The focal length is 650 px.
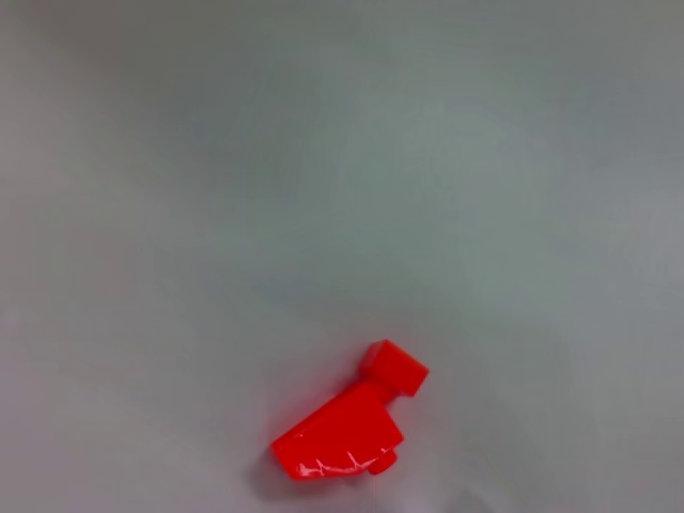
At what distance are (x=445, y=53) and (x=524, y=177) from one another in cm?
5.0

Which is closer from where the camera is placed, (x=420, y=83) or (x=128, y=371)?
(x=128, y=371)

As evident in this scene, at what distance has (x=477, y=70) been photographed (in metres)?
0.22

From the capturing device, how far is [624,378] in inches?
8.30

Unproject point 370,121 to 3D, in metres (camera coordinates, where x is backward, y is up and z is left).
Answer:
(-0.210, 0.045, -0.011)

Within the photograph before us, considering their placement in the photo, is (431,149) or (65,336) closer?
(65,336)

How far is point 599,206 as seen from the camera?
0.724 feet

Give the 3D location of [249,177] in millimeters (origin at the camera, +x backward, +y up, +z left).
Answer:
(-199, 25, 26)

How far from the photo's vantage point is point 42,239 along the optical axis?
0.602ft

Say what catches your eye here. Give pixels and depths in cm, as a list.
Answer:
- block (347, 426): 18.1 cm

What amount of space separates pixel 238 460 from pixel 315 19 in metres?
0.14

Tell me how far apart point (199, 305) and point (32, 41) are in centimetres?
9.2

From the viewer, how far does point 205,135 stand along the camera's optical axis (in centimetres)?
19.9

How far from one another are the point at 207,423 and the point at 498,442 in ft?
0.29

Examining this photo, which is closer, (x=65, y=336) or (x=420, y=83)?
(x=65, y=336)

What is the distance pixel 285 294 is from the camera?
7.64 inches

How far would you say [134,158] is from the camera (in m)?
0.19

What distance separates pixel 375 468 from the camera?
0.18 meters
